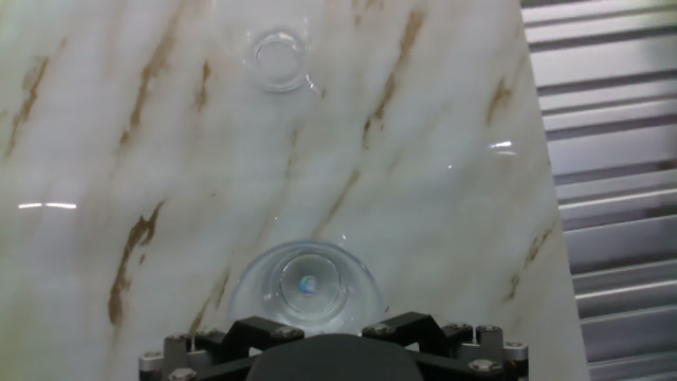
Measure the spot at pixel (430, 283) to the spot at pixel (580, 114), straight line. (Unit: millimeters)
Answer: Somewhere around 199 mm.
So how far away from us is the spot at pixel (438, 210) in this picture, in millimeters?
Answer: Close to 414 mm.
how far is it the spot at pixel (315, 297) to the spot at pixel (223, 127)
(Unit: millimeters)
Answer: That's roughly 164 mm.
Tell me the distance between the camera and the spot at pixel (595, 223). (Unit: millimeters)
Answer: Close to 422 mm.
What depth does the camera see the spot at pixel (580, 114) at, in millimeters?
Answer: Around 424 mm.
Looking at this photo, what's the depth of the spot at pixel (430, 283), in millimeters?
Answer: Roughly 411 mm from the viewpoint.
